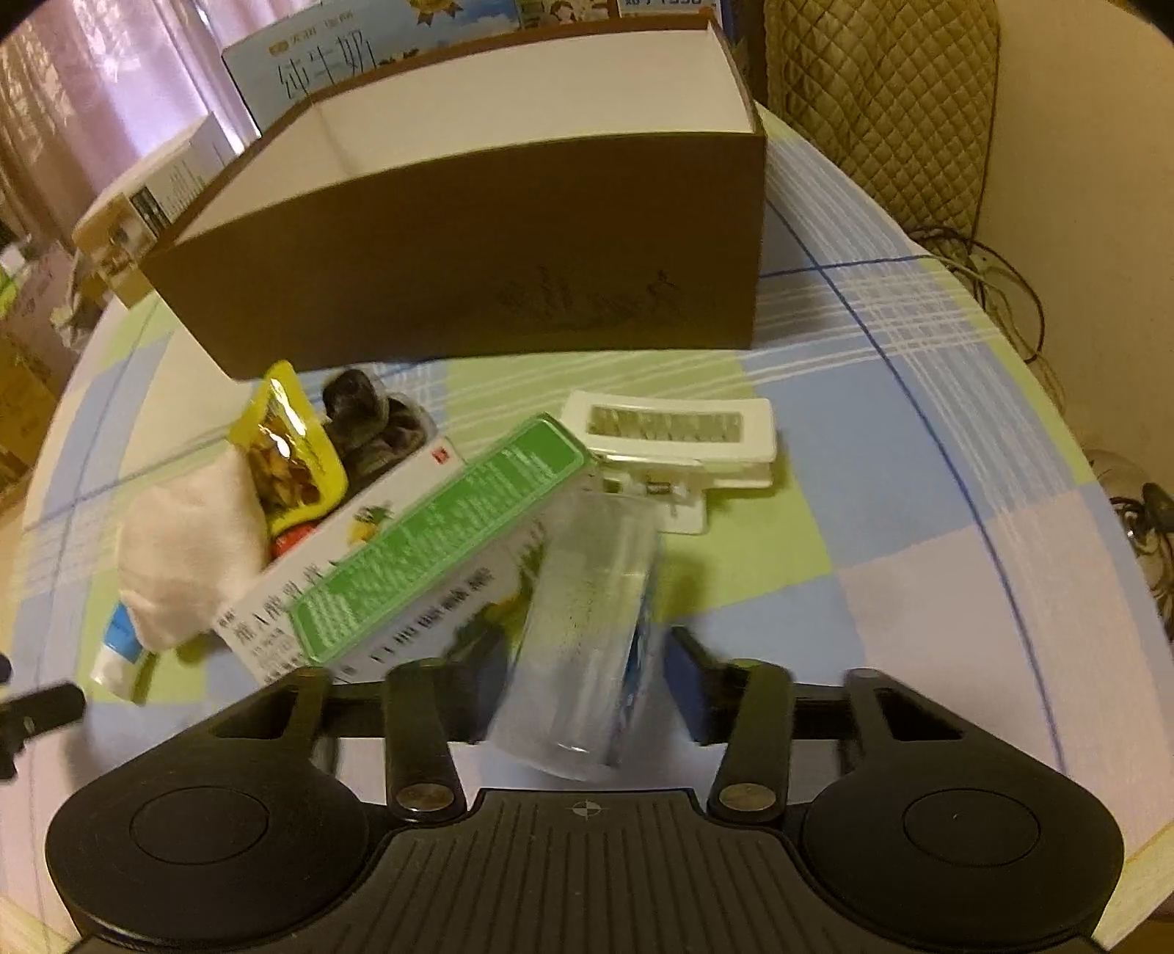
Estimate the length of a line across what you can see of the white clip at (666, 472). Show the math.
True size: about 5.2 cm
Edges: (664, 530), (670, 399)
Apparent size = sqrt((670 - 664)^2 + (530 - 399)^2) = 131 px
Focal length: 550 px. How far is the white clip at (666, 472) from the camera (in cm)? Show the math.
Depth = focal length * true size / apparent size = 550 * 5.2 / 131 = 21.8 cm
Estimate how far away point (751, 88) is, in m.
0.485
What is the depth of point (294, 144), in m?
0.329
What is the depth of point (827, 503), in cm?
21.1
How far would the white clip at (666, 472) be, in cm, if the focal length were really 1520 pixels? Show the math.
Depth = focal length * true size / apparent size = 1520 * 5.2 / 131 = 60.3 cm
